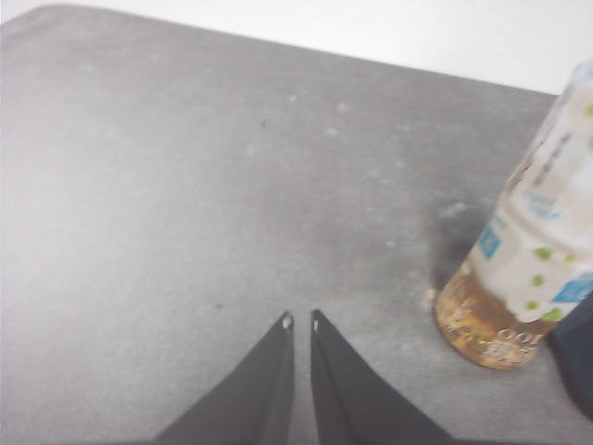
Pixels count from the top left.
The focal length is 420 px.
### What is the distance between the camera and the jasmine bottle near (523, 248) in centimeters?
21.3

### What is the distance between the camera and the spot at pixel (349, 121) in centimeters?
48.5

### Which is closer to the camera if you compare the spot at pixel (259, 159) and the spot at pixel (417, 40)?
spot at pixel (259, 159)

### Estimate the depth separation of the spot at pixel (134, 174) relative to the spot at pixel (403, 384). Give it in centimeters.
10.2

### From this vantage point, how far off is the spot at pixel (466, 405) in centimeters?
23.8

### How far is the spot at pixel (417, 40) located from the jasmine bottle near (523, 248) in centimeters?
50.8

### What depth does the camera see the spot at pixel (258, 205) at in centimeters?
34.2

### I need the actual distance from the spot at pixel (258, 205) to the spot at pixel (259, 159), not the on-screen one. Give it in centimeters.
6.7

